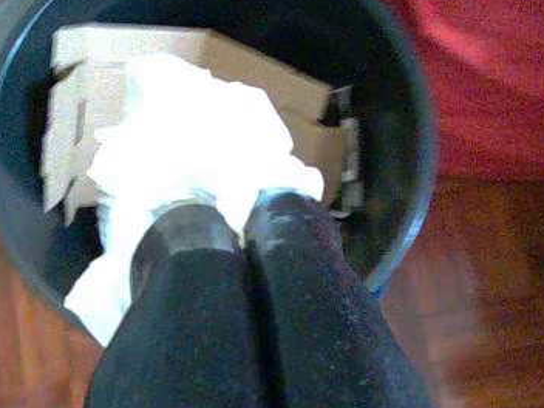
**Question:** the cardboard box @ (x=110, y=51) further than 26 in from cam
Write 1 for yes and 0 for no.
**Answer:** 0

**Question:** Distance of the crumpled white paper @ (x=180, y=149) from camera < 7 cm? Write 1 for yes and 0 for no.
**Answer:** 0

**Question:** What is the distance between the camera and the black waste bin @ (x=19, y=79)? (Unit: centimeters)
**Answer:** Looks like 41.5 cm.

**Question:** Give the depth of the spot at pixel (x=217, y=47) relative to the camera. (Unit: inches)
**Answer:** Close to 18.2 in.

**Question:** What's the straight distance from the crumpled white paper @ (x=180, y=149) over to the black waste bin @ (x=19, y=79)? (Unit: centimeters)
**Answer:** ~36.2 cm

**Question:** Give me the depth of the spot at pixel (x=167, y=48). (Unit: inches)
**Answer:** Its depth is about 18.0 in.

